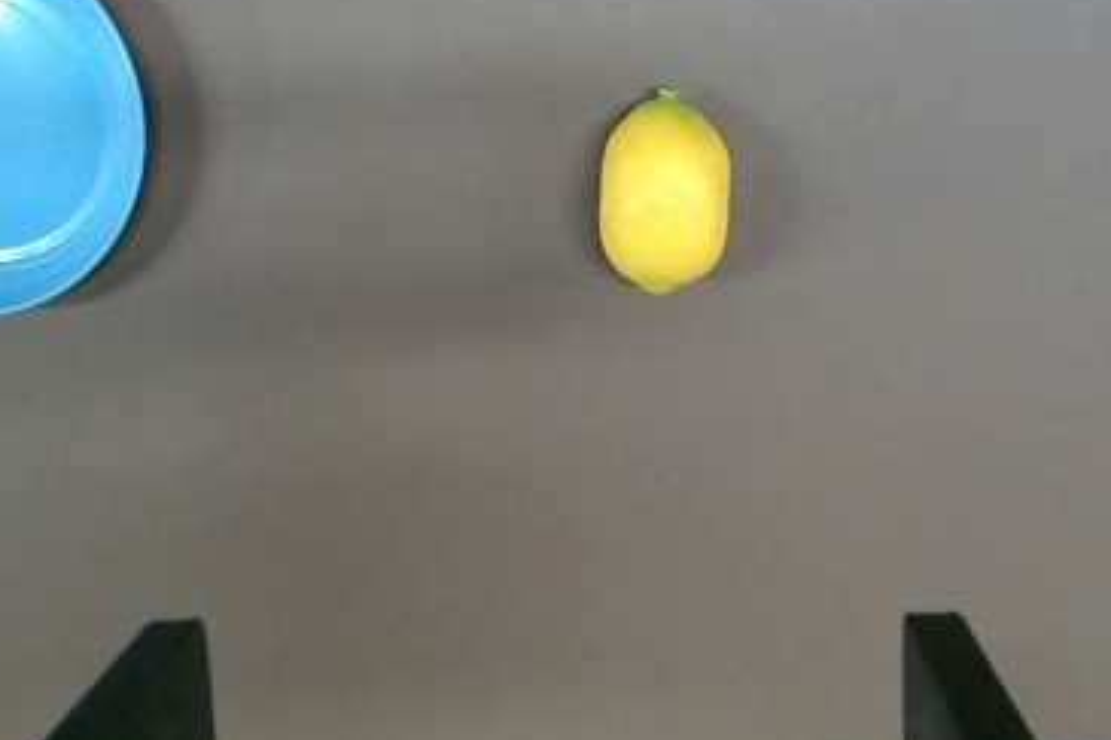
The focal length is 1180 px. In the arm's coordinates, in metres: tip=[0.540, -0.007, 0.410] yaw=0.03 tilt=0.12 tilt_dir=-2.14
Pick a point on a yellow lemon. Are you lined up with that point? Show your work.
Yellow lemon: at (662, 193)
Going straight down, the gripper lands at: (660, 163)
Error right in the image ≈ 0.001 m
Error up in the image ≈ -0.013 m
Image right, in the arm's axes = (cos(yaw), sin(yaw)) = (cos(0.03), sin(0.03)) = (1.000, 0.030)
Image up, in the arm's axes = (-sin(yaw), cos(yaw)) = (-0.030, 1.000)
Move = error right * image right + error up * image up = 0.001 * (1.000, 0.030) + (-0.013) * (-0.030, 1.000) = (0.001, -0.013) m
Goal = tip + move = (0.540, -0.007) + (0.001, -0.013) = (0.541, -0.020) m
Distance to move = sqrt(0.001^2 + (-0.013)^2) = 0.013 m
Lined up (within 0.02 m)? 0.013 < 0.02, so yes
